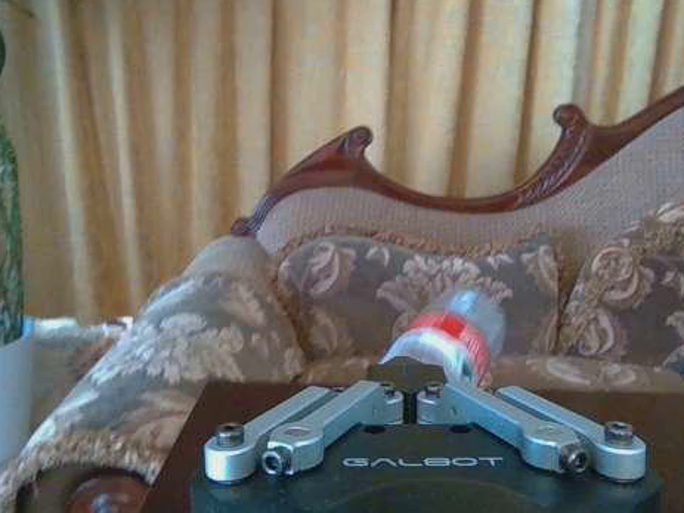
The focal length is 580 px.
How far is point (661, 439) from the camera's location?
1.234 feet

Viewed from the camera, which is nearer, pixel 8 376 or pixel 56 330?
pixel 8 376

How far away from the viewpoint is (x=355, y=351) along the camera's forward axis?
4.384 feet

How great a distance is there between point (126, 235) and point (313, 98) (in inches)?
33.06

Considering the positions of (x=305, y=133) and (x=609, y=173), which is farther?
(x=305, y=133)

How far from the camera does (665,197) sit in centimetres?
143.5

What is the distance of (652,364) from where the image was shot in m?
1.297

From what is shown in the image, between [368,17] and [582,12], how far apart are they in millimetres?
720

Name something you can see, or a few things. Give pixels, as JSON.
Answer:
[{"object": "bottle", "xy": [449, 334]}]

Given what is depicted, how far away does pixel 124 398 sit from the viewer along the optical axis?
0.803 m

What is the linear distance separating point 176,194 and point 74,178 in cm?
35.0

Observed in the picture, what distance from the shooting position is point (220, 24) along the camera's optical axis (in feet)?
6.441

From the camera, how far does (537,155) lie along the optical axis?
202.1cm

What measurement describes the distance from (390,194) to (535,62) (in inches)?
32.63

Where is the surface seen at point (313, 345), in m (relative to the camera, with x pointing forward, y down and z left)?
(1.338, 0.202, 0.062)

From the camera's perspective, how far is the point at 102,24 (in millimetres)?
1968

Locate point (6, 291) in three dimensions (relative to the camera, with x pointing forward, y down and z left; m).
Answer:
(1.628, 0.096, 0.910)
